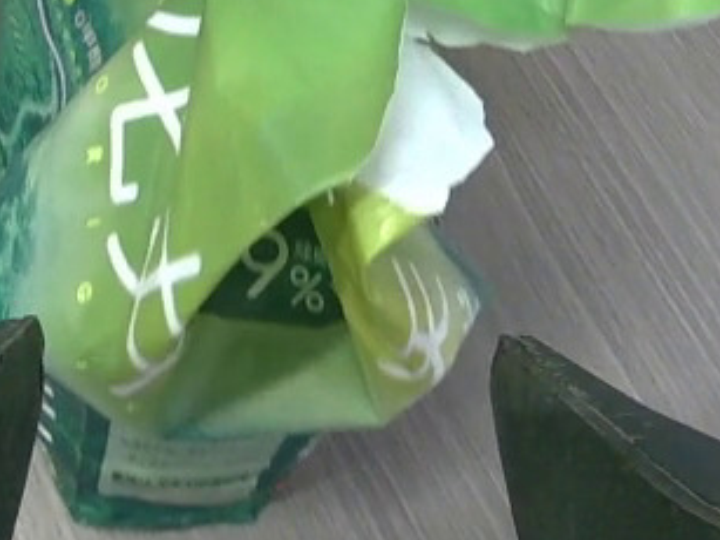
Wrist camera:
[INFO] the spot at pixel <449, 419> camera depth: 33.0 cm
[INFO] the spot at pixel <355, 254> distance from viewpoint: 13.5 cm
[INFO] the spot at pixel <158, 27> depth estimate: 17.0 cm
